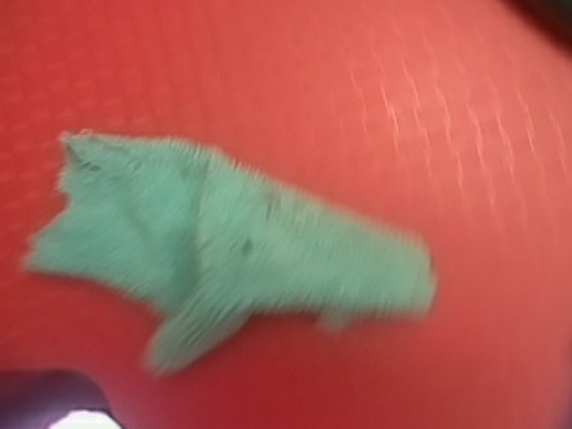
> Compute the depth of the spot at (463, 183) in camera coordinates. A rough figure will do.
It's 19 centimetres away.
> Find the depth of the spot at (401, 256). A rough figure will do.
It's 19 centimetres away.
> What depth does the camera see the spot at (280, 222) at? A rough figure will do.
I'd say 19 centimetres.
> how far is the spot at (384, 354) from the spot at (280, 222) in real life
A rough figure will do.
Around 5 centimetres.
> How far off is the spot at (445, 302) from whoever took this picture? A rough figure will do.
19 centimetres or so.
